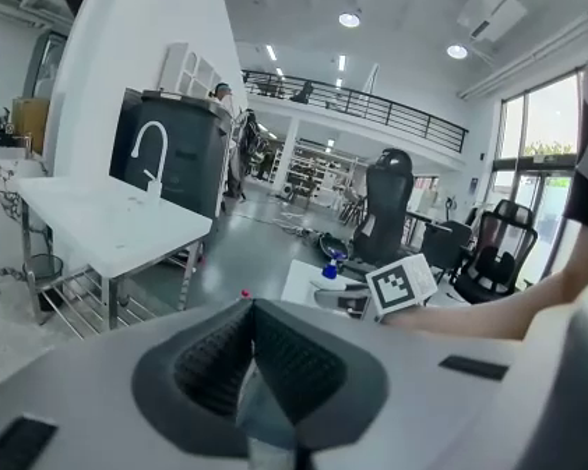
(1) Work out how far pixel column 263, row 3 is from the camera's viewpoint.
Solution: 3.78m.
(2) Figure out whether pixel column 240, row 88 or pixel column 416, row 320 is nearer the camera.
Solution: Pixel column 416, row 320.
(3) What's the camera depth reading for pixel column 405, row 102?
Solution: 5.13m.
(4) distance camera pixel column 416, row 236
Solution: 3.25m.
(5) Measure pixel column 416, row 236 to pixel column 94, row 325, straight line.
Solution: 3.87m.
